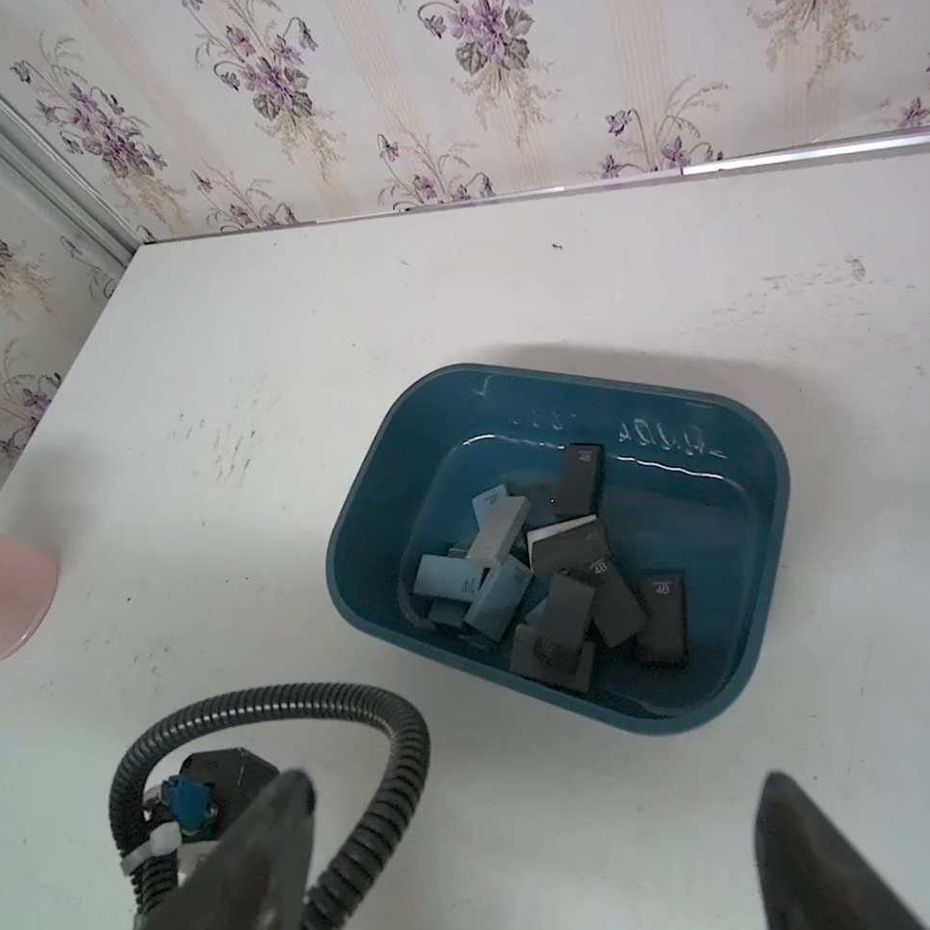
1. How far in front of the tool tip does the dark grey eraser at pixel x=620, y=615 sit along the gripper's axis, ignoring sideways offset, in m? No need to be exact.
About 0.21 m.
2. Estimate the left/right move needed to align the gripper with the dark grey eraser at pixel x=620, y=615. Measure in m. No need to be exact.
Right by 0.05 m.
